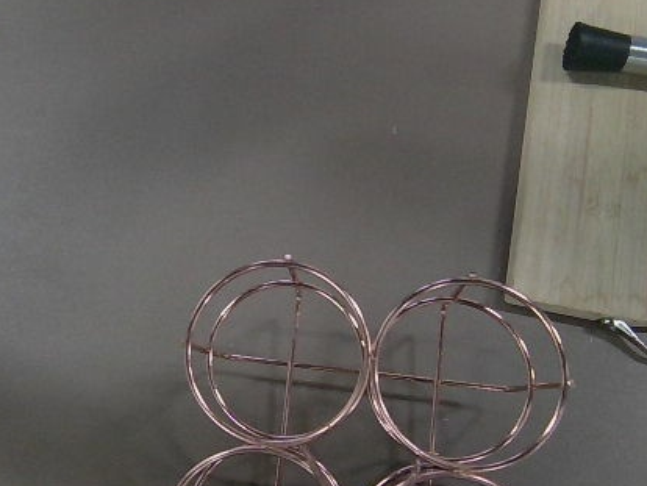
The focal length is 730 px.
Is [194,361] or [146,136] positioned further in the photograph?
[146,136]

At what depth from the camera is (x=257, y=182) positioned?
511 mm

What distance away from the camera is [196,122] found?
1.726 ft

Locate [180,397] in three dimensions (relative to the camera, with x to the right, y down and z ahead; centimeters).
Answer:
(-9.2, 10.0, 45.8)

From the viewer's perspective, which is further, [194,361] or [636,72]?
[636,72]

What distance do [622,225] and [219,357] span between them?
28.0 centimetres

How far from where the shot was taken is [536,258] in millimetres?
490

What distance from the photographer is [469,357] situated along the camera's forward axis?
0.474 metres

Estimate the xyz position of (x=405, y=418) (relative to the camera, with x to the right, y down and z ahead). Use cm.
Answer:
(5.2, 11.1, 46.0)

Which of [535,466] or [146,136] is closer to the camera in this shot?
[535,466]

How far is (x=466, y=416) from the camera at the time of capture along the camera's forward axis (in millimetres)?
461

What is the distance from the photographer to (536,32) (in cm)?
55.5

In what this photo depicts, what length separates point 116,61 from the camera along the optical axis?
1.777 feet

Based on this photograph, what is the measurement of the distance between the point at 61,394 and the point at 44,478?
0.176ft

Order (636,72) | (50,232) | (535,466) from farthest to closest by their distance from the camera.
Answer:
(636,72)
(50,232)
(535,466)

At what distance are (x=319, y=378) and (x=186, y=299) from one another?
10.3 centimetres

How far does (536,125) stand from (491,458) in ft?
0.755

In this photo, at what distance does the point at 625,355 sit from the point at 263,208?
0.255m

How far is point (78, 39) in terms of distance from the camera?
0.547 meters

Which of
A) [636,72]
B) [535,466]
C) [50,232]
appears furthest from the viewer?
[636,72]

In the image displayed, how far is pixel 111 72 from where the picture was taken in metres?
0.538

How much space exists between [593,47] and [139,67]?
0.318 meters

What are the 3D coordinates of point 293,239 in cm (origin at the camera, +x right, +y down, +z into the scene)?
(-2.1, -0.2, 49.8)
